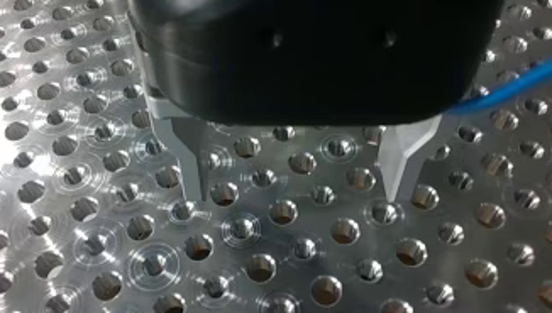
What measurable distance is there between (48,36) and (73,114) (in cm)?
4.6

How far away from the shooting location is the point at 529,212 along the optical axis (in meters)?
0.163

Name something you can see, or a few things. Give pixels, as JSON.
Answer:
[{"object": "blue cable", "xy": [539, 73]}]

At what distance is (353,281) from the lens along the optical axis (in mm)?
150

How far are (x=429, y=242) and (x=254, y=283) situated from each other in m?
0.054

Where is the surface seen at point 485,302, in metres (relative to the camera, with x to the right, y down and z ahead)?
(0.059, 0.041, 0.147)

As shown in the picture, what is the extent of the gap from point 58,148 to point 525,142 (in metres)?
0.162

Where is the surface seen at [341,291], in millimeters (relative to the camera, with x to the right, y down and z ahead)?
(19, 39, 149)

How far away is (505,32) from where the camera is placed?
209 mm

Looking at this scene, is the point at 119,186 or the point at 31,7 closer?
the point at 119,186

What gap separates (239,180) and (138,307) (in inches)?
2.01

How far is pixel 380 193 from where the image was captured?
0.167m

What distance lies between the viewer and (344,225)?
16.3 centimetres

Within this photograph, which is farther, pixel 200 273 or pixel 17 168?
pixel 17 168

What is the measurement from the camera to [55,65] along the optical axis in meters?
0.203

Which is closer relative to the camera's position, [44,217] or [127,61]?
[44,217]

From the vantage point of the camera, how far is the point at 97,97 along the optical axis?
0.193 m

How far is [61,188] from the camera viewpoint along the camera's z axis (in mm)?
170
